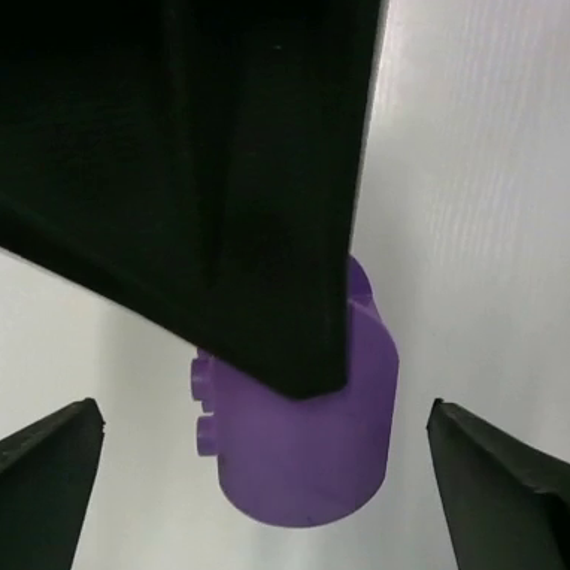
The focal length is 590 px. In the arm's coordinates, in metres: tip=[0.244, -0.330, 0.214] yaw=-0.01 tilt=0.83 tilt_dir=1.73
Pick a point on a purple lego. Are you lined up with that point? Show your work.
Purple lego: pixel (302, 464)
Going straight down, the gripper lands at: (262, 414)
Offset right in the picture ≈ 0.013 m
Offset up in the picture ≈ -0.007 m
Picture right, in the arm's axes = (cos(yaw), sin(yaw)) = (cos(-0.01), sin(-0.01)) = (1.000, -0.010)
Picture up, in the arm's axes = (-sin(yaw), cos(yaw)) = (0.010, 1.000)
Move = offset right × picture right + offset up × picture up = 0.013 × (1.000, -0.010) + (-0.007) × (0.010, 1.000) = (0.013, -0.007) m
Goal = tip + move = (0.244, -0.330) + (0.013, -0.007) = (0.257, -0.337) m
Distance to move = √(0.013² + (-0.007)²) = 0.015 m
Lined up (within 0.02 m)? 0.015 < 0.02, so yes
